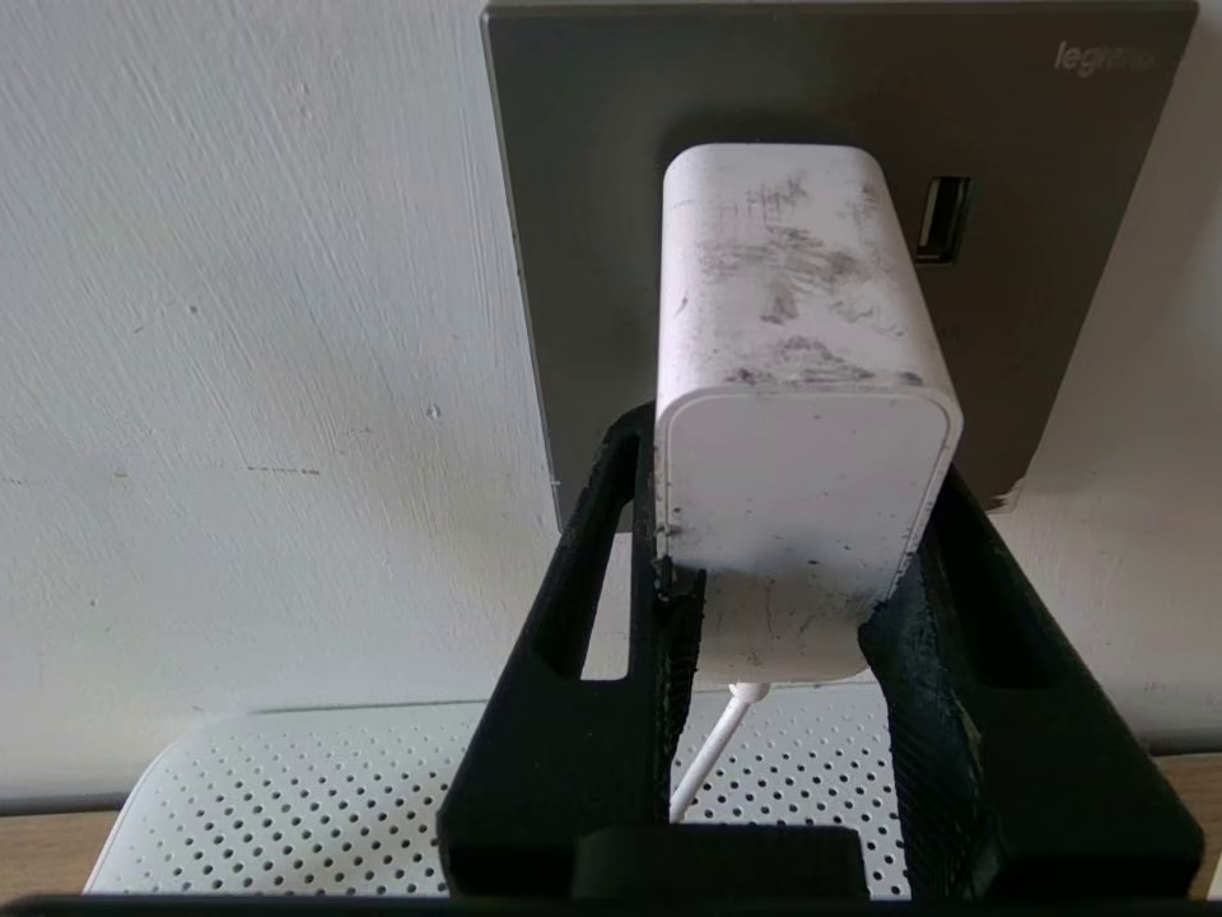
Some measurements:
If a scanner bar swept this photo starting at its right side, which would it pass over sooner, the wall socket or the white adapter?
The wall socket
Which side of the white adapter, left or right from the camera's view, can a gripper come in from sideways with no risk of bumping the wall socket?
Left
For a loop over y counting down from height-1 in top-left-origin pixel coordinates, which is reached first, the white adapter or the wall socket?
The white adapter
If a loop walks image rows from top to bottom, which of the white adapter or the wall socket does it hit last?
The white adapter
